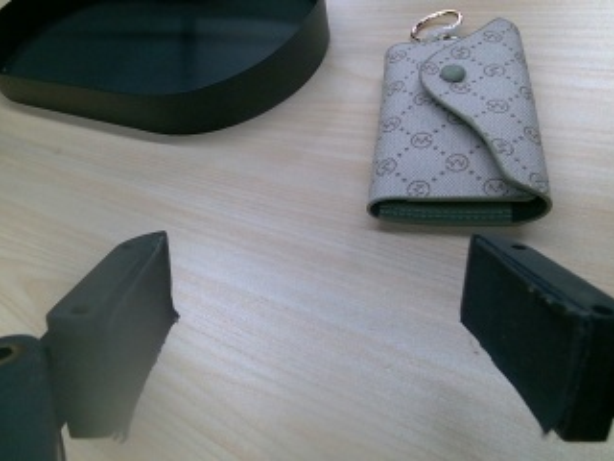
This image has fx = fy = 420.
1. Need depth of point (478, 327) from the camera.
[A] 20.8 cm
[B] 9.5 cm
[C] 45.3 cm
[B] 9.5 cm
2. Quick one: depth of the pouch located at (459, 123)?
[A] 11.4 cm
[B] 7.4 cm
[C] 17.5 cm
[D] 4.8 cm
[C] 17.5 cm
3. Is point (415, 354) in excess of 31 cm from the lens?
[A] Yes
[B] No
[B] No
4. point (586, 339) vs point (306, 64), which is further away
[A] point (306, 64)
[B] point (586, 339)
[A] point (306, 64)
5. What depth would a depth sensor at the camera report for point (488, 168)?
[A] 16.2 cm
[B] 28.0 cm
[A] 16.2 cm
6. i need the depth for point (129, 31)
[A] 18.4 cm
[B] 32.4 cm
[B] 32.4 cm
7. what is distance of point (233, 429) to the camera
[A] 5.7 cm
[B] 14.5 cm
[C] 3.5 cm
[D] 9.1 cm
[B] 14.5 cm
8. What is the true 3D distance from the pouch located at (459, 123) to point (488, 168)?
[A] 4.4 cm
[B] 2.4 cm
[C] 1.4 cm
[B] 2.4 cm
